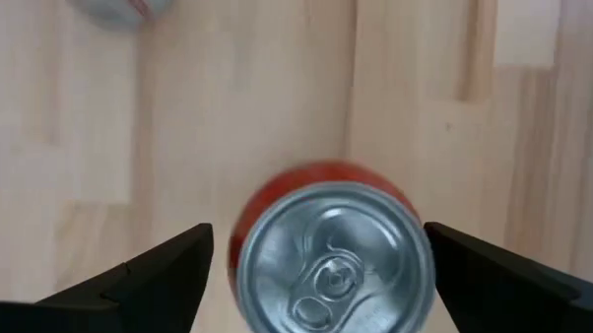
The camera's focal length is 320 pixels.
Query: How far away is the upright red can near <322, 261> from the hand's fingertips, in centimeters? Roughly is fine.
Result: 2
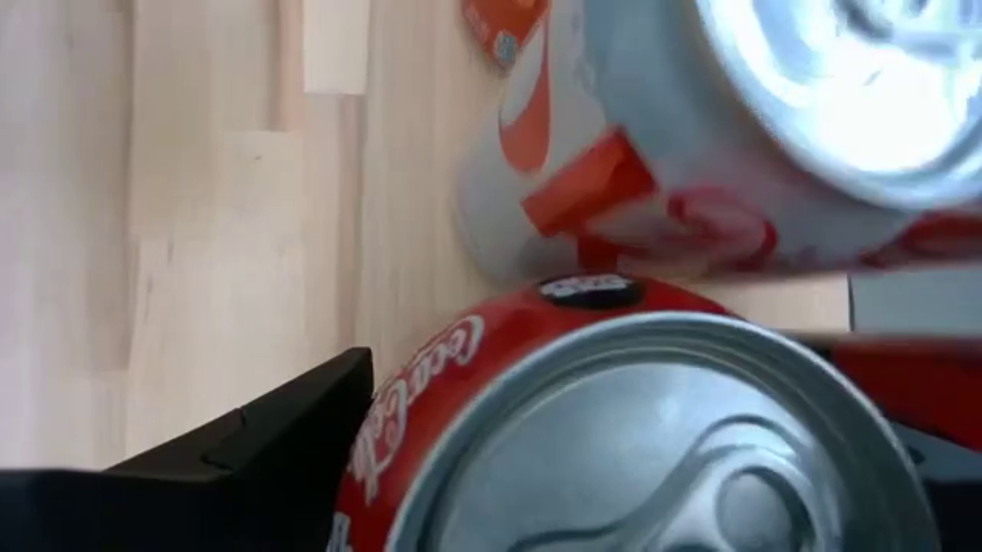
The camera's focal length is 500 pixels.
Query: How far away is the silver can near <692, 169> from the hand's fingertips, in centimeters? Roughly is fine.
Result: 6
